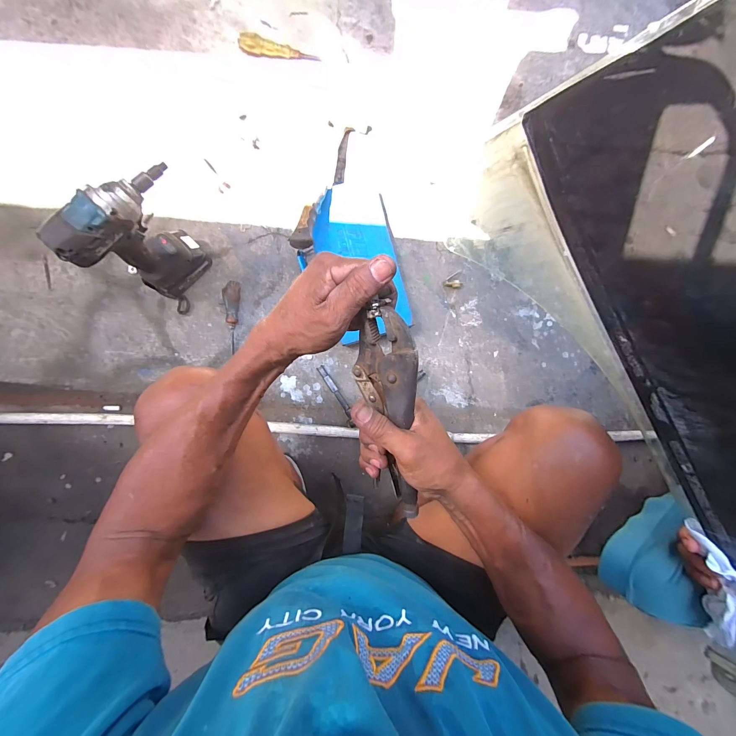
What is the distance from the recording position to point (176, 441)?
274mm

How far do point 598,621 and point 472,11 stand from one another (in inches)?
41.96

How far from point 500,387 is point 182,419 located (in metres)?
0.611

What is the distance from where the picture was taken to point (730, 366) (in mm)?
705

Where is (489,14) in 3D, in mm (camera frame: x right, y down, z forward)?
(260, -758, 669)

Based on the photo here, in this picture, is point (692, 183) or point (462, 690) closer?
point (462, 690)

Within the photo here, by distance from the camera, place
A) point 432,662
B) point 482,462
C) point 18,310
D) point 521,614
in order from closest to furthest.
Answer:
1. point 432,662
2. point 521,614
3. point 482,462
4. point 18,310

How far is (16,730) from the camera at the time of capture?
6.08 inches

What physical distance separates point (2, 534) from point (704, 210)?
1585 mm

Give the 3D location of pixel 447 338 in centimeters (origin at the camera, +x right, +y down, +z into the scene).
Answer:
(17.1, -6.4, 67.5)

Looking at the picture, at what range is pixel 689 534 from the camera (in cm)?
40.6

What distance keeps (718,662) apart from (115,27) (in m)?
1.508

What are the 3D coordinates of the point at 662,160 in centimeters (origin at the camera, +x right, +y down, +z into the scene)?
(64.4, -45.5, 68.4)

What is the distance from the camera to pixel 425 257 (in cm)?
66.3

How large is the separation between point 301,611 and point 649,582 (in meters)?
0.520

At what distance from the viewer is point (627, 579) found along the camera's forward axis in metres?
0.470

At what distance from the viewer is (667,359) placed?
343 mm

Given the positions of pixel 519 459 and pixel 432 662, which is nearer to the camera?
pixel 432 662

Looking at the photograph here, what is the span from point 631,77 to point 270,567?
116.7 cm

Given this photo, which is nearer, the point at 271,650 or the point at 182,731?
the point at 182,731

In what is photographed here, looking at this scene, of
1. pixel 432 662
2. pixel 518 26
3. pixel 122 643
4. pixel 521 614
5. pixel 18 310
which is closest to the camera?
pixel 122 643

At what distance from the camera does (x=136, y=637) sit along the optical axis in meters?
0.206

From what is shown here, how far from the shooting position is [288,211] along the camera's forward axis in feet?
2.152
